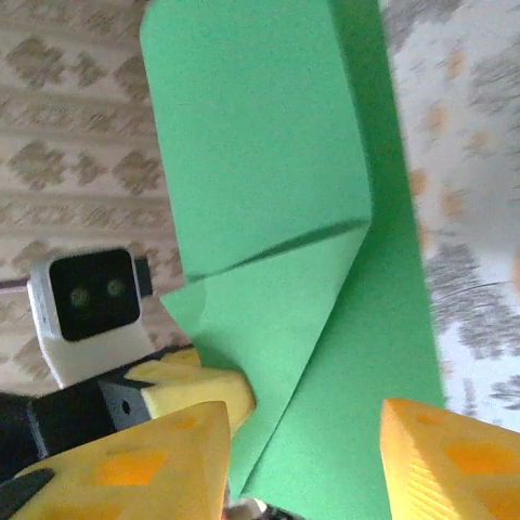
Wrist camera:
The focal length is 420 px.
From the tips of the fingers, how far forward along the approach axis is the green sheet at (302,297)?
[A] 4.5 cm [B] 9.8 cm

[A]

